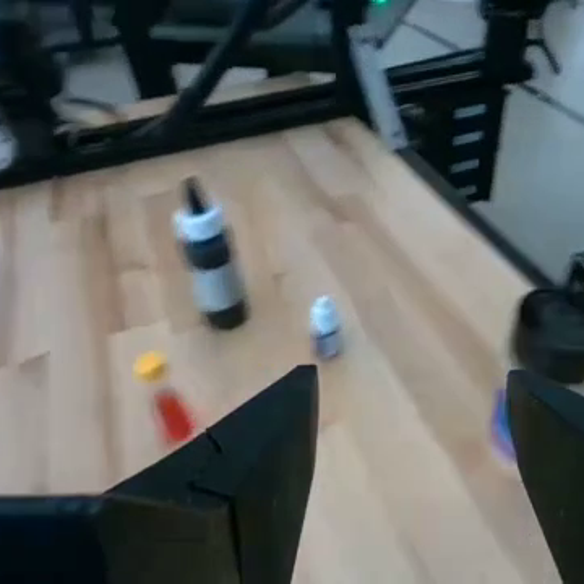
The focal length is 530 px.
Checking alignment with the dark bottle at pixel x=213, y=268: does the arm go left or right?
left

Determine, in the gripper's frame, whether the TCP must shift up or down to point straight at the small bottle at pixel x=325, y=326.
down

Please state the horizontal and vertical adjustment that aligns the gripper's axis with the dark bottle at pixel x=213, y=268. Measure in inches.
left: 4.5 inches, down: 1.9 inches

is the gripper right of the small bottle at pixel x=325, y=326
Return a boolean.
true

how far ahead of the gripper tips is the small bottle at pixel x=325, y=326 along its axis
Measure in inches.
9.0 inches

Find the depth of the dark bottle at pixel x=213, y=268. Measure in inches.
14.0 inches

